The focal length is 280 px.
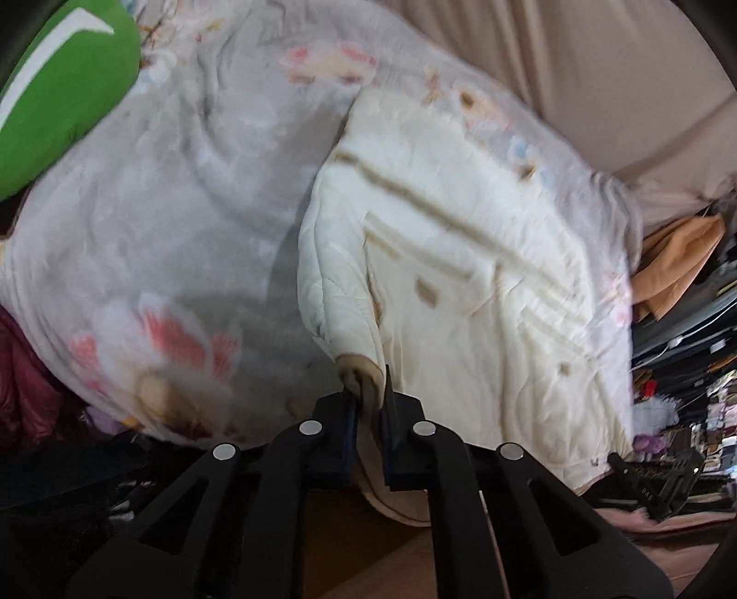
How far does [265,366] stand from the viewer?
0.23m

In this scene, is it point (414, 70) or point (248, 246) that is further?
point (414, 70)

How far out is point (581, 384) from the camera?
0.42 metres

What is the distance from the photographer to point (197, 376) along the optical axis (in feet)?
0.66

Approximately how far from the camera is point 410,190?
0.34m

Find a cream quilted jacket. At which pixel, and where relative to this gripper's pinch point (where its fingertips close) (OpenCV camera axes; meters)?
(465,258), offset (0.130, -0.089, 0.227)

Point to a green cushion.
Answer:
(60, 88)

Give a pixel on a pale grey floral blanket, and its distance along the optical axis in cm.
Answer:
(152,198), 22.2 cm

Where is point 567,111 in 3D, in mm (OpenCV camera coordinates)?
(571, -538, 521)

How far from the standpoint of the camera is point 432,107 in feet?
1.50

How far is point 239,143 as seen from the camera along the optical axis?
0.912 ft

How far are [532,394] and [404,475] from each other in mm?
378

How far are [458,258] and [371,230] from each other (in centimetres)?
12.4

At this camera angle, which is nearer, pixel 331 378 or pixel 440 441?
pixel 440 441

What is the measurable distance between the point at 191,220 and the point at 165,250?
0.04m

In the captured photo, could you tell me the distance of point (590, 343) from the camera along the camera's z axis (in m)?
0.47

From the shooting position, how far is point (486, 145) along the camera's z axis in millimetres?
490

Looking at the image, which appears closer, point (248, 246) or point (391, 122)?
point (248, 246)

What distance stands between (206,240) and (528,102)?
0.87 m

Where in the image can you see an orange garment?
[677, 267]

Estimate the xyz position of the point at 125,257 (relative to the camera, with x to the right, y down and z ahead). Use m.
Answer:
(-0.235, -0.041, 0.198)
